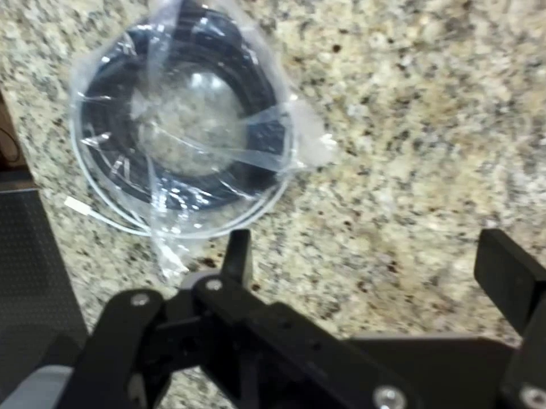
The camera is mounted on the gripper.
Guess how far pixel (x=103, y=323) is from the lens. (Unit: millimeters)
Depth: 101mm.
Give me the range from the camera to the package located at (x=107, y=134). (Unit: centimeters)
Depth: 30.4cm.
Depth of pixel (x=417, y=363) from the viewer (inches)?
It's roughly 3.5in from the lens.
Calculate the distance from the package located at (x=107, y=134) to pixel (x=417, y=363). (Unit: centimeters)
It's about 27.6cm.
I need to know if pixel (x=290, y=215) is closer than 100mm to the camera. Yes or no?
No.
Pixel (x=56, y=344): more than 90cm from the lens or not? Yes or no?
Yes.
